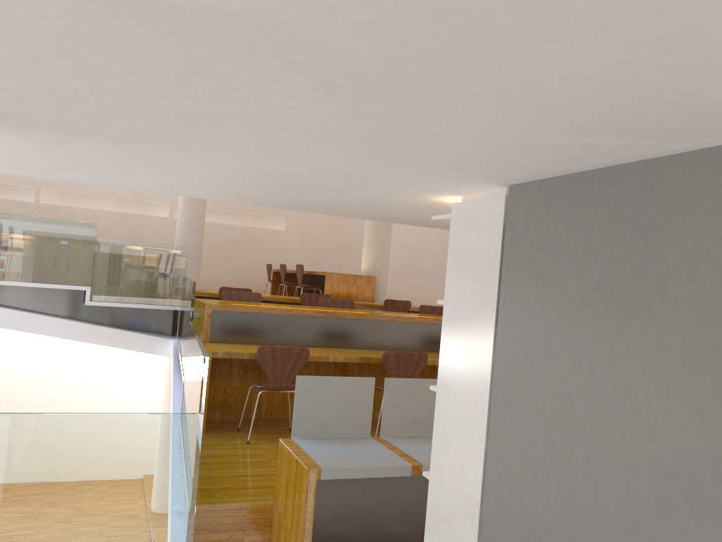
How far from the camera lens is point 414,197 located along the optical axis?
248 centimetres

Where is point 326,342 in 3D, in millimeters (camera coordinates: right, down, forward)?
(-297, 621, 5429)

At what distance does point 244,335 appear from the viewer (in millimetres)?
5165

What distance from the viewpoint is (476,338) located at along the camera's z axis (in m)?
2.12

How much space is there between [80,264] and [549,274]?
6.89 meters

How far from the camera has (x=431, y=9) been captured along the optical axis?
0.79m

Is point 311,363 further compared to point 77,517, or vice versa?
point 311,363

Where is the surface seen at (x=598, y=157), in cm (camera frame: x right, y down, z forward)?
(58, -28, 152)

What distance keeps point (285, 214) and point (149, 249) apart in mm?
4662

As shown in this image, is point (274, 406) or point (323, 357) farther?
point (274, 406)

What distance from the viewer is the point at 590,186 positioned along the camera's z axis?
1673 millimetres

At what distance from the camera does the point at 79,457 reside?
2852mm

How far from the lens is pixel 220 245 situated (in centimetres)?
1180

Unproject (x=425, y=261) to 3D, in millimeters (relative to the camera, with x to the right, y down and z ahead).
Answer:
(1183, -175, 11469)

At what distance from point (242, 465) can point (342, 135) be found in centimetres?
289

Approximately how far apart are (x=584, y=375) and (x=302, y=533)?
1.72 metres

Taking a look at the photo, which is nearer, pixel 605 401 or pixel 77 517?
pixel 605 401

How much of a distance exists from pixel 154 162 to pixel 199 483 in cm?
205

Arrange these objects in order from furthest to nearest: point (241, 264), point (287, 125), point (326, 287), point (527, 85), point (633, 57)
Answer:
point (241, 264) → point (326, 287) → point (287, 125) → point (527, 85) → point (633, 57)

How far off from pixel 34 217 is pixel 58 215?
3.82 metres

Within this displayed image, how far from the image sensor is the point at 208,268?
462 inches

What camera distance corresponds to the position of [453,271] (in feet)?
7.56

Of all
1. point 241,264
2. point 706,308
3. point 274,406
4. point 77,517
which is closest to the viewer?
point 706,308
